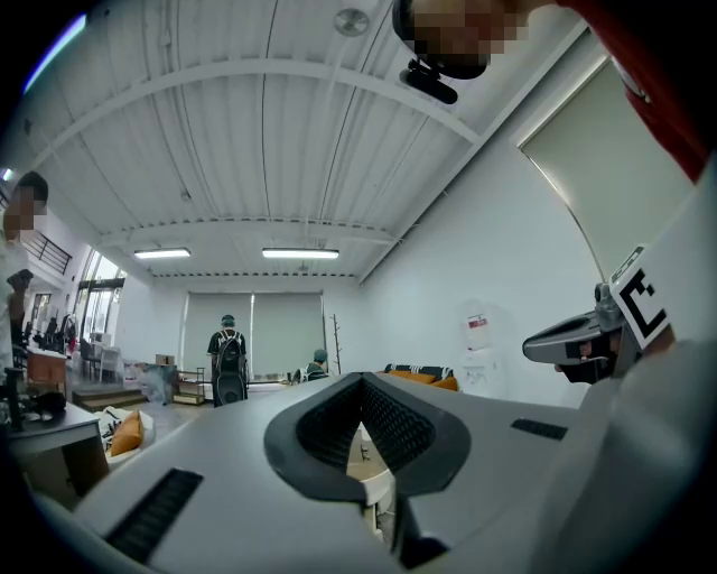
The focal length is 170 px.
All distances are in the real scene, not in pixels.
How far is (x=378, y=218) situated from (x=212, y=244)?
286.8 centimetres

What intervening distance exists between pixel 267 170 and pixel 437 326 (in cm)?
275.9

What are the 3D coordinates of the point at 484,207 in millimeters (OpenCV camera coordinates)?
(1299, -836, 1427)

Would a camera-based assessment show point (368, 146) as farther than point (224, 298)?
No

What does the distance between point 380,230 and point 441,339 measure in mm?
1943

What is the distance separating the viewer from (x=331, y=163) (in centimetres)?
155.7

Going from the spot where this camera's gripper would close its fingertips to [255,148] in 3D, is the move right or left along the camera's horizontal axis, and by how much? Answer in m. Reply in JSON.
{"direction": "left", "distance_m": 1.019}

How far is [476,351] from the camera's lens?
4.163 ft

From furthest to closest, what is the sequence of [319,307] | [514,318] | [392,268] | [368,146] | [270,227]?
[319,307], [392,268], [270,227], [368,146], [514,318]

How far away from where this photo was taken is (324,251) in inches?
100.12

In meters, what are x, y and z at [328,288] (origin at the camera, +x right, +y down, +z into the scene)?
(-0.770, 0.009, 4.220)

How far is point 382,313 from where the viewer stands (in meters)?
3.446

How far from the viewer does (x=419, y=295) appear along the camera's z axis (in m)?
2.422

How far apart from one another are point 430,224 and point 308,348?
3562 mm

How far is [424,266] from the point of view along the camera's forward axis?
2343mm

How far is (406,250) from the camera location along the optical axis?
272.9 centimetres

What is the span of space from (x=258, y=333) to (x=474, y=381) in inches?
159.73

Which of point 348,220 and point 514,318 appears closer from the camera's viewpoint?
point 514,318

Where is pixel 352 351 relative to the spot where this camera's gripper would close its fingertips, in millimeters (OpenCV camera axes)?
(-173, 1440, 3744)

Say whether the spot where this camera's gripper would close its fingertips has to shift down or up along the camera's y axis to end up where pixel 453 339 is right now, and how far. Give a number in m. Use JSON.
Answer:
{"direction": "down", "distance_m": 0.555}

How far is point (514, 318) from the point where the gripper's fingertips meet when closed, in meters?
1.746

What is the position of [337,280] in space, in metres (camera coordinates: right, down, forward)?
(-0.558, -0.194, 4.342)

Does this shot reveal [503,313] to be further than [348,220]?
No

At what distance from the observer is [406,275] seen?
273.4cm

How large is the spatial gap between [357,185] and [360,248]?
1438mm

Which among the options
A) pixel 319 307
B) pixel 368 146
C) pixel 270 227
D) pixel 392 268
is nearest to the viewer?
pixel 368 146

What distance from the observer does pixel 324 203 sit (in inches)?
82.12
